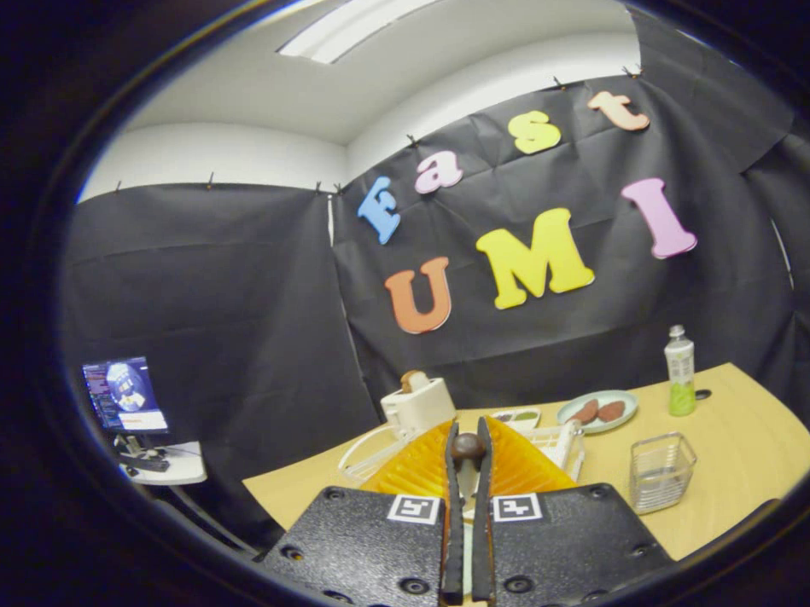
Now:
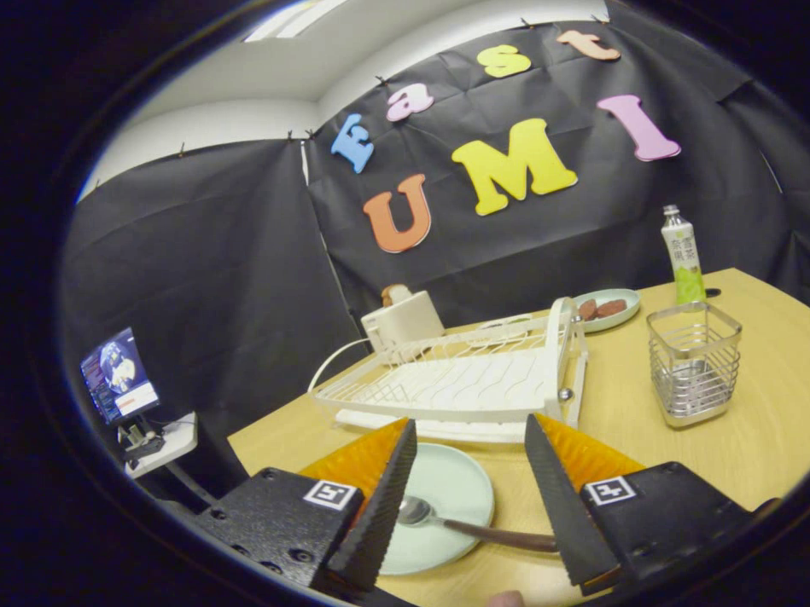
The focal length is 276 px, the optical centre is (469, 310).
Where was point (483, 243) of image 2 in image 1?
[499, 335]
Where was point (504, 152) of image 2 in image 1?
[527, 245]
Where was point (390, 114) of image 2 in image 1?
[419, 185]
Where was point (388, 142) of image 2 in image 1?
[415, 216]
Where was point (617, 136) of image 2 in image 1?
[637, 230]
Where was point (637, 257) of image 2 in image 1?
[641, 354]
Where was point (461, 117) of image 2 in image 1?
[488, 199]
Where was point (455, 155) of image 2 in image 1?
[479, 243]
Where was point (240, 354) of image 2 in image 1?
[252, 404]
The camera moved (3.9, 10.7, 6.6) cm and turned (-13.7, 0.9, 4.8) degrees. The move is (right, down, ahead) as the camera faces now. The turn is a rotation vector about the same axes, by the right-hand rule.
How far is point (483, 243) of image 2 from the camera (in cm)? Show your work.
In image 1: (499, 335)
Lens distortion: too large to triangulate
Depth by eye ≈ 82.0 cm
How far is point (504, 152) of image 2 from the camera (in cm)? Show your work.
In image 1: (527, 245)
Lens distortion: too large to triangulate
Depth by eye ≈ 70.4 cm
